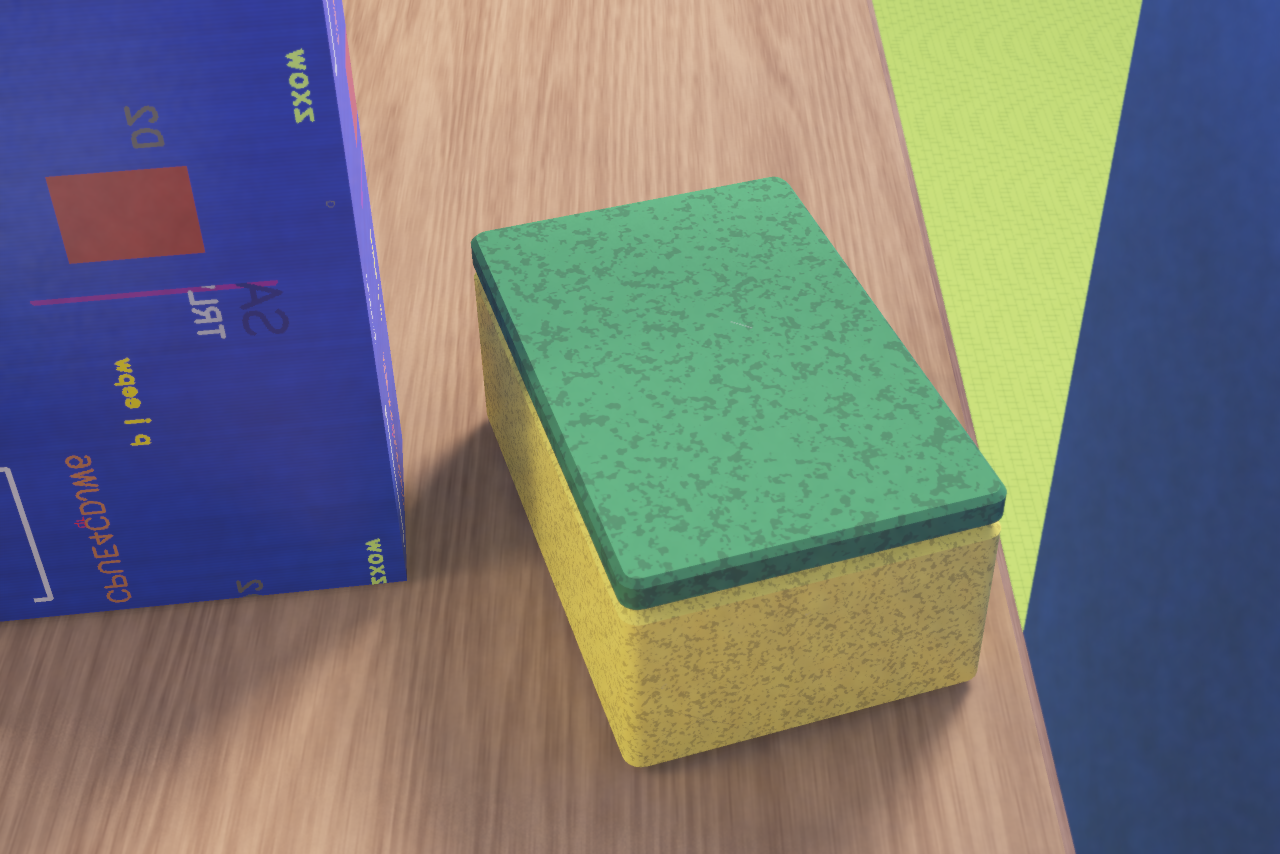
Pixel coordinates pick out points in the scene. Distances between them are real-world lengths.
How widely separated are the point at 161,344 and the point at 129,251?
16 mm

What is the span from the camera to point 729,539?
9.30 inches

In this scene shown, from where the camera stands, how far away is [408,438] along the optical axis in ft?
1.033

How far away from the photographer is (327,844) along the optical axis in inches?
9.76

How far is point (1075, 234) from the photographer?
200.4 centimetres

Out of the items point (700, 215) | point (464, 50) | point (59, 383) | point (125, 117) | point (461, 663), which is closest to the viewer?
point (125, 117)

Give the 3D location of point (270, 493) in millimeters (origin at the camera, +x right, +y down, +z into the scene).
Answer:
(-57, 10, 270)

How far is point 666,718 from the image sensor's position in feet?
0.819

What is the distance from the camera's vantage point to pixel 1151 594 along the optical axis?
33.53 inches

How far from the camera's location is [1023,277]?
194.1 cm

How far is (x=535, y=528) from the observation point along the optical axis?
0.290 metres

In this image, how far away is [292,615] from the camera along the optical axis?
28.2cm

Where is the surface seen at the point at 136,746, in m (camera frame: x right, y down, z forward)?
(-0.076, 0.048, 0.262)

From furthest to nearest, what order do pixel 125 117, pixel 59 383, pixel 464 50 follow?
1. pixel 464 50
2. pixel 59 383
3. pixel 125 117

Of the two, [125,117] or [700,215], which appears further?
[700,215]

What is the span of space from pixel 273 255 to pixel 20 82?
0.040m

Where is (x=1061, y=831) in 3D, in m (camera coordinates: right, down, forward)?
(0.060, 0.058, 0.248)

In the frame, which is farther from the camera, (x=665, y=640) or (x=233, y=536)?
(x=233, y=536)

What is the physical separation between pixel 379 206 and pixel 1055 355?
154.3 cm

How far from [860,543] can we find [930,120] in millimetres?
2031

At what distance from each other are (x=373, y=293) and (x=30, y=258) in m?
0.052

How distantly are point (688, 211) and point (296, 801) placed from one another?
117mm

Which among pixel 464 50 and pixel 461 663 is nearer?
pixel 461 663
